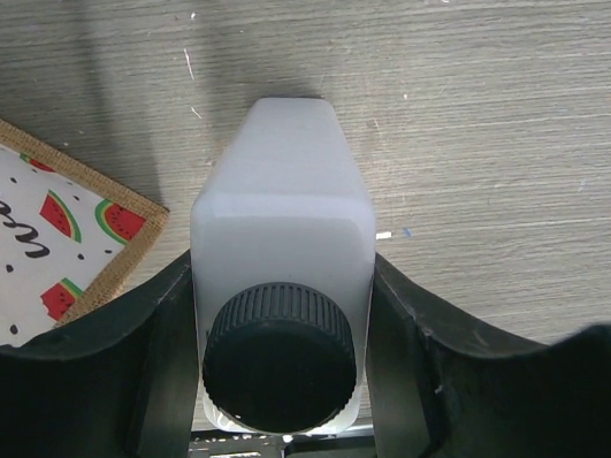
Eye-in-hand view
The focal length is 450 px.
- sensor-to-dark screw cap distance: 9.9 centimeters
